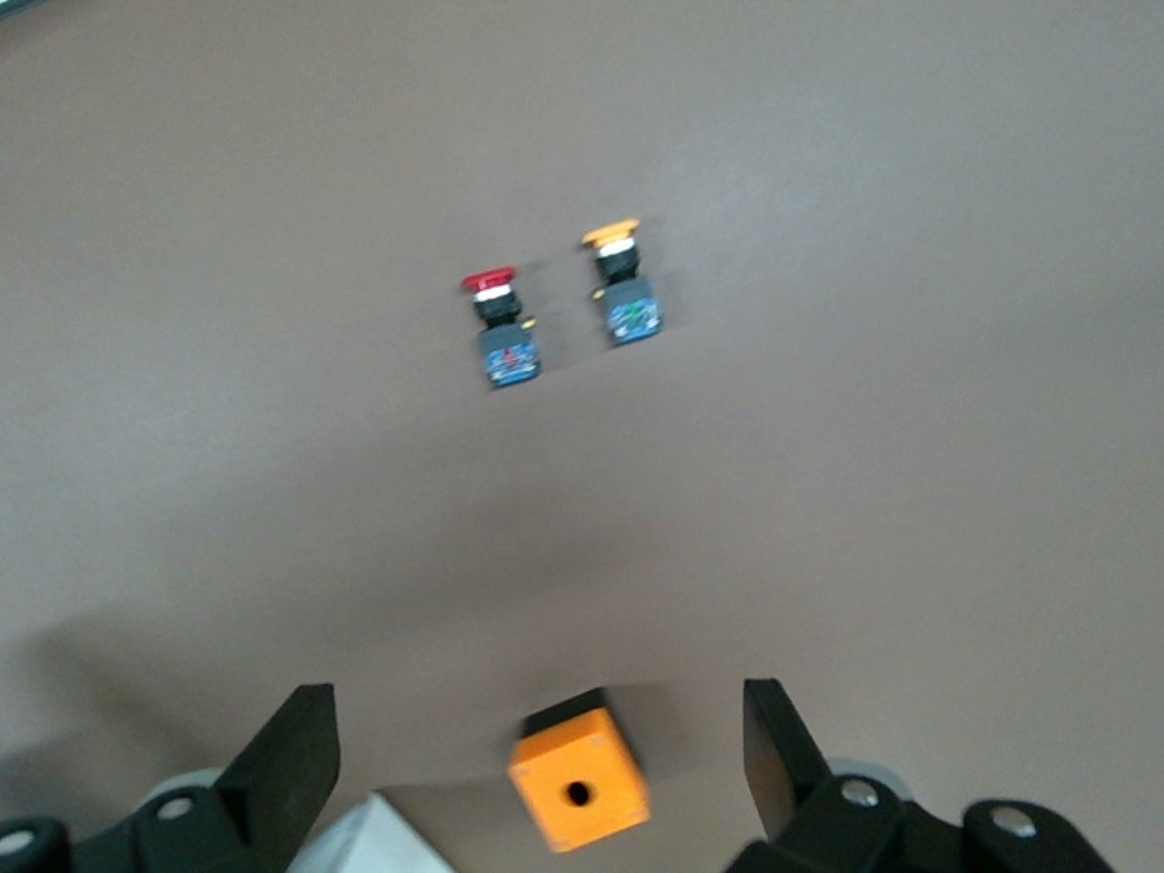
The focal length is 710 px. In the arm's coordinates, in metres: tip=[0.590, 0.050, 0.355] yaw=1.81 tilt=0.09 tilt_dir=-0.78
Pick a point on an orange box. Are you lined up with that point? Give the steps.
Orange box: pixel (575, 773)
Going straight down, the gripper lands at: (605, 440)
Offset right in the picture ≈ -0.020 m
Offset up in the picture ≈ -0.232 m
Picture right, in the arm's axes = (cos(yaw), sin(yaw)) = (cos(1.81), sin(1.81)) = (-0.237, 0.972)
Picture up, in the arm's axes = (-sin(yaw), cos(yaw)) = (-0.972, -0.237)
Move = offset right × picture right + offset up × picture up = -0.020 × (-0.237, 0.972) + (-0.232) × (-0.972, -0.237) = (0.230, 0.036) m
Target = tip + move = (0.590, 0.050) + (0.230, 0.036) = (0.820, 0.086) m
Length of the move = √(0.230² + 0.036²) = 0.233 m
Lined up (within 0.02 m)? 0.233 ≥ 0.02, so no
